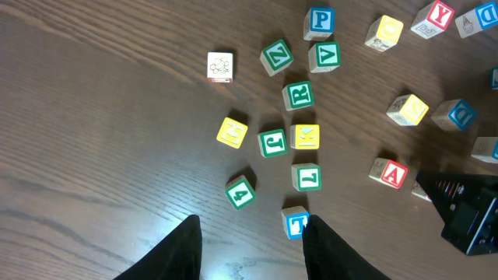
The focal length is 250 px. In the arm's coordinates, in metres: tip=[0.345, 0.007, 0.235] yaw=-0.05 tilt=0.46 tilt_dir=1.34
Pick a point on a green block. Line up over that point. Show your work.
Green block: pixel (272, 141)
Where the gripper would land: (233, 164)
Gap right in the image: about 0.046 m
Gap up in the image: about 0.032 m
Image right, in the arm's axes = (cos(yaw), sin(yaw)) = (cos(-0.05), sin(-0.05)) = (0.999, -0.050)
Image up, in the arm's axes = (-sin(yaw), cos(yaw)) = (0.050, 0.999)
Move = gap right * image right + gap up * image up = 0.046 * (0.999, -0.050) + 0.032 * (0.050, 0.999) = (0.048, 0.030) m
New position = tip + move = (0.345, 0.007) + (0.048, 0.030) = (0.393, 0.037) m
Length of the move = sqrt(0.048^2 + 0.030^2) = 0.057 m
Lined up already (within 0.02 m)? 0.057 >= 0.02, so no
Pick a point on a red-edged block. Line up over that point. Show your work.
Red-edged block: pixel (387, 171)
Where the gripper would land: (233, 164)
Gap right in the image: about 0.197 m
Gap up in the image: about -0.005 m
Image right, in the arm's axes = (cos(yaw), sin(yaw)) = (cos(-0.05), sin(-0.05)) = (0.999, -0.050)
Image up, in the arm's axes = (-sin(yaw), cos(yaw)) = (0.050, 0.999)
Move = gap right * image right + gap up * image up = 0.197 * (0.999, -0.050) + (-0.005) * (0.050, 0.999) = (0.197, -0.015) m
New position = tip + move = (0.345, 0.007) + (0.197, -0.015) = (0.542, -0.008) m
Length of the move = sqrt(0.197^2 + (-0.015)^2) = 0.198 m
Lined up already (within 0.02 m)? 0.198 >= 0.02, so no
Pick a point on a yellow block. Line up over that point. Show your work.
Yellow block: pixel (230, 134)
Where the gripper would land: (233, 164)
Gap right in the image: about -0.004 m
Gap up in the image: about 0.040 m
Image right, in the arm's axes = (cos(yaw), sin(yaw)) = (cos(-0.05), sin(-0.05)) = (0.999, -0.050)
Image up, in the arm's axes = (-sin(yaw), cos(yaw)) = (0.050, 0.999)
Move = gap right * image right + gap up * image up = -0.004 * (0.999, -0.050) + 0.040 * (0.050, 0.999) = (-0.002, 0.040) m
New position = tip + move = (0.345, 0.007) + (-0.002, 0.040) = (0.343, 0.047) m
Length of the move = sqrt((-0.002)^2 + 0.040^2) = 0.040 m
Lined up already (within 0.02 m)? 0.040 >= 0.02, so no
